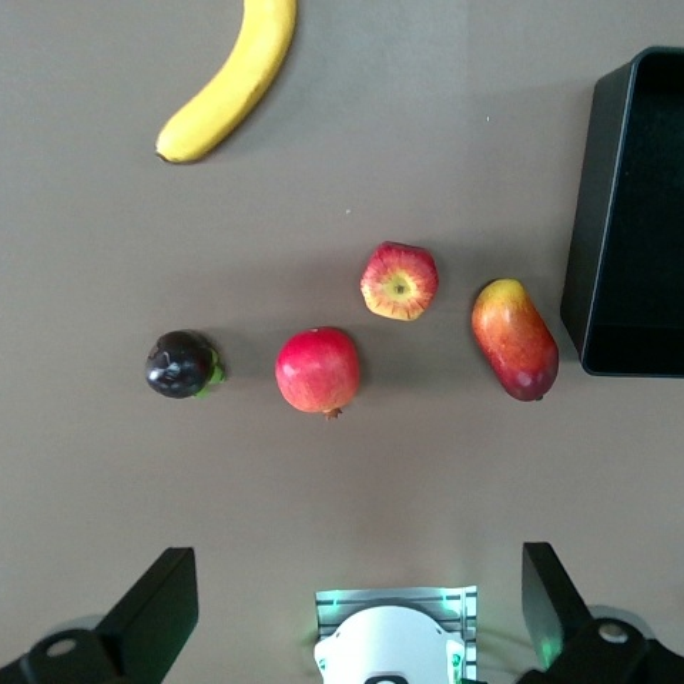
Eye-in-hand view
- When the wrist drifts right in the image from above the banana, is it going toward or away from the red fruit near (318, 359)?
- Toward
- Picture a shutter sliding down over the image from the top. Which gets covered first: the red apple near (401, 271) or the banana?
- The banana
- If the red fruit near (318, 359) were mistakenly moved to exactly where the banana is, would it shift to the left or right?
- Left
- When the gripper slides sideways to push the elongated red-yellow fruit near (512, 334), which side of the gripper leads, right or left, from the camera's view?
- Right
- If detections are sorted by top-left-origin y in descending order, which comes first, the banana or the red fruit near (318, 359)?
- The red fruit
